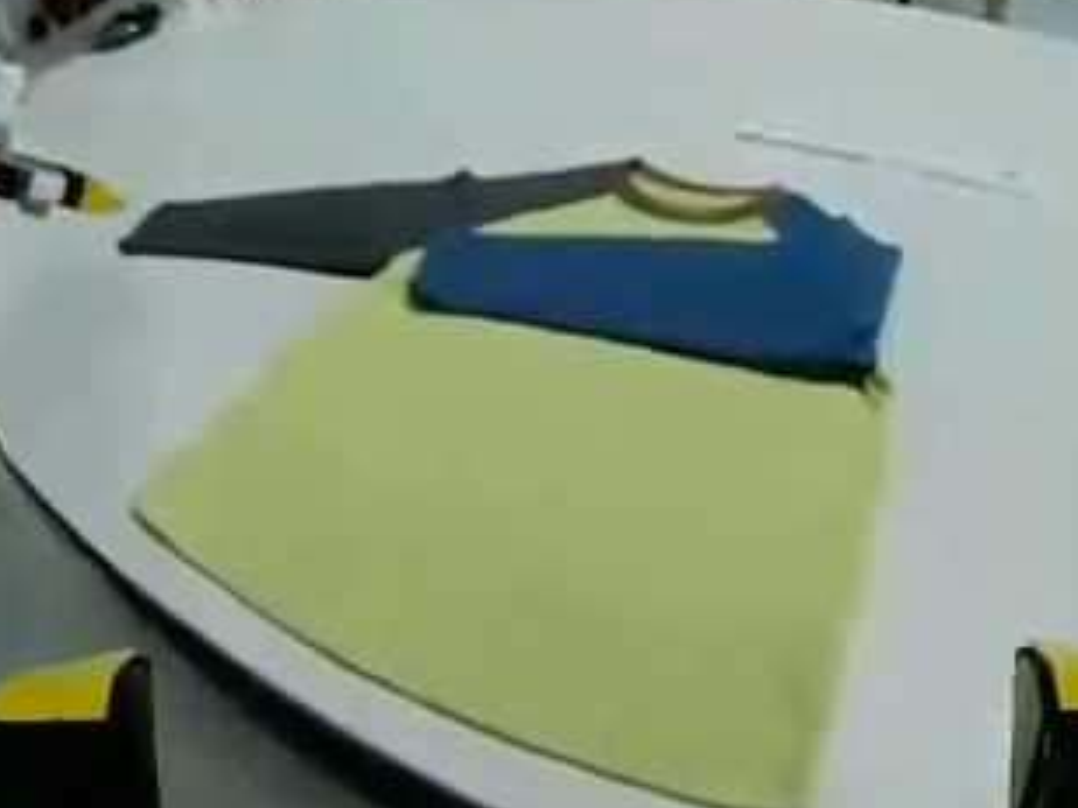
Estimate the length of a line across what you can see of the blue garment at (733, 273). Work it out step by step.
Actual span ≈ 26.3 cm
Opposite edges: (515, 234), (887, 302)
Apparent span = √((887 − 515)² + (302 − 234)²) = 378 px
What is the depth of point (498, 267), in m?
0.504
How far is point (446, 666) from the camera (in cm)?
28.7
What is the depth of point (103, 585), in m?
0.332
